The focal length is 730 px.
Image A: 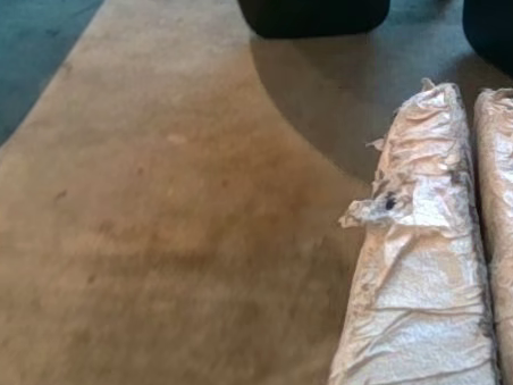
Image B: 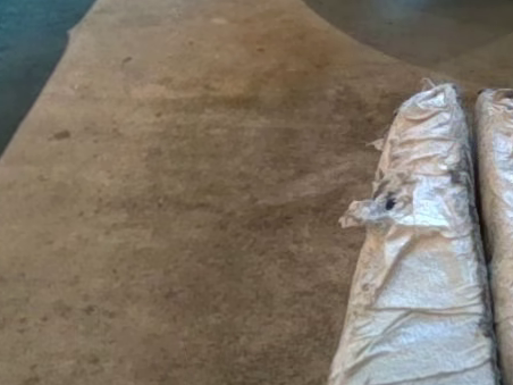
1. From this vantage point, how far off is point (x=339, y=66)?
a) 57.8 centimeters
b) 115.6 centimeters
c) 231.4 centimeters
b
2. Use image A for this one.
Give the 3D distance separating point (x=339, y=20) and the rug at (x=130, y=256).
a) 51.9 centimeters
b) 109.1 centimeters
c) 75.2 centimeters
a
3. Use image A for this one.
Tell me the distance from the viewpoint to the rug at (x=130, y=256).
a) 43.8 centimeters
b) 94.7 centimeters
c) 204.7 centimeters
b
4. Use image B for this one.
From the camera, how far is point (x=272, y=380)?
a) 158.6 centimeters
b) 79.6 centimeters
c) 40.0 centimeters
b
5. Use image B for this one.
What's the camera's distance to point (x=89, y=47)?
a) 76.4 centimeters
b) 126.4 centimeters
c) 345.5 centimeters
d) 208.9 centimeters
b
